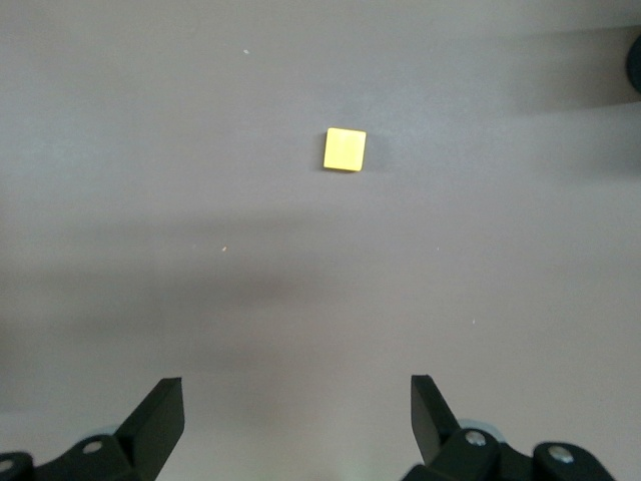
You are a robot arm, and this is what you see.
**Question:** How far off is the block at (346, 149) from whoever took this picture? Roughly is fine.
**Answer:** 52 cm

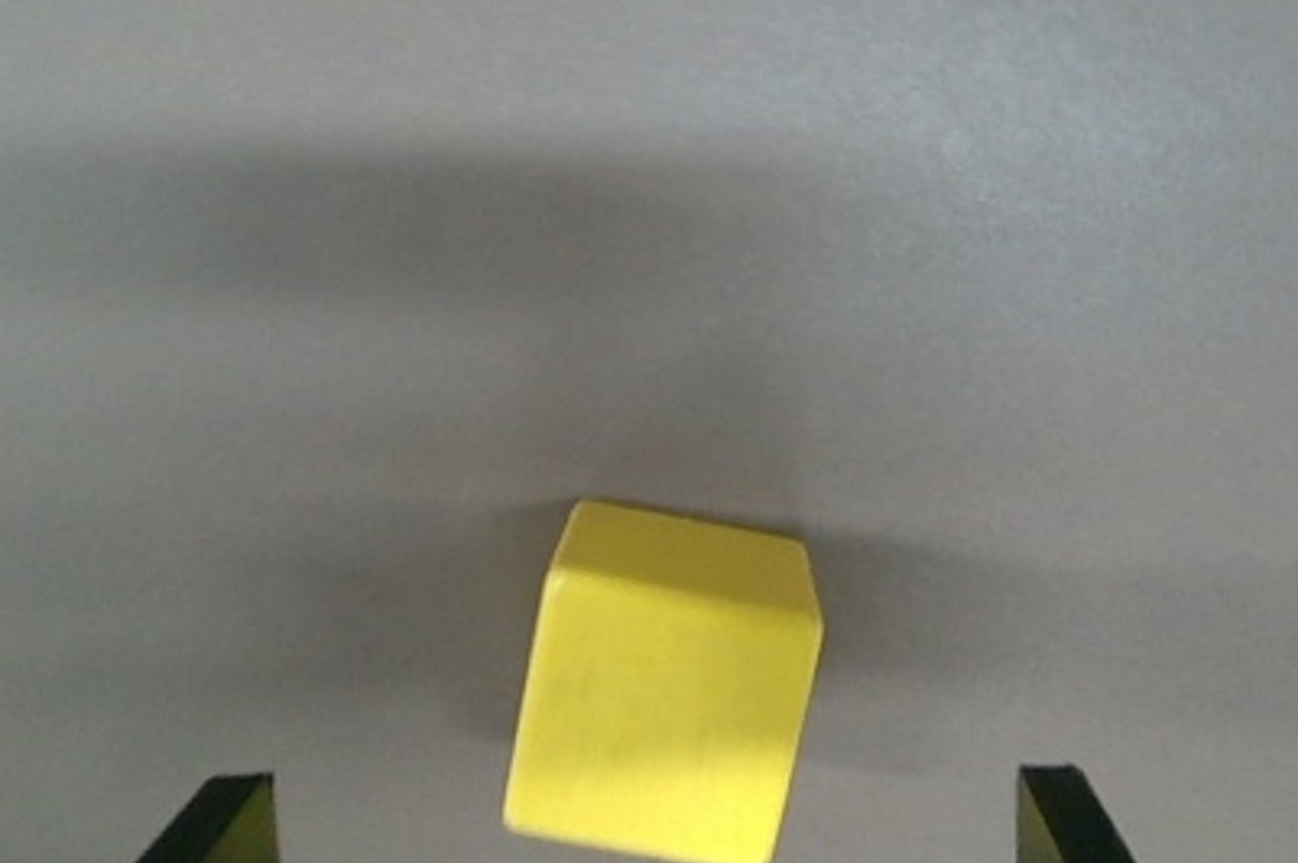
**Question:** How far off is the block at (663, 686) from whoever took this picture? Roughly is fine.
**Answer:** 22 cm

